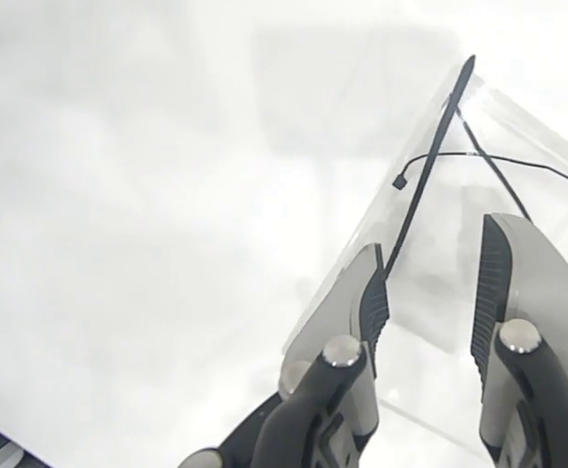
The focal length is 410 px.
Ranking the white counter located at 87,69 and the surface at 360,31 by depth, the farther comes out as the white counter located at 87,69.
Checking the surface at 531,386 against the surface at 21,33, the one with less depth is the surface at 531,386.
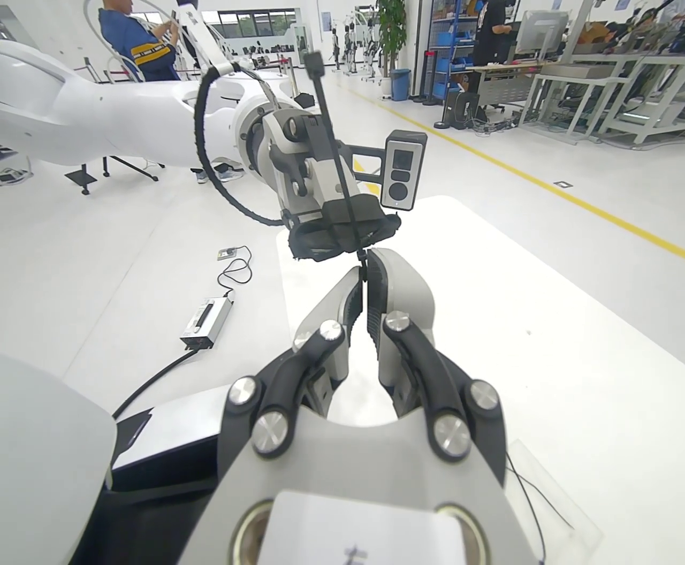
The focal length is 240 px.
Ranking the surface at 240,341 and the surface at 360,241 by depth, the farther comes out as the surface at 240,341.
Checking the surface at 106,334 against the surface at 371,36, the one with less depth is the surface at 106,334.
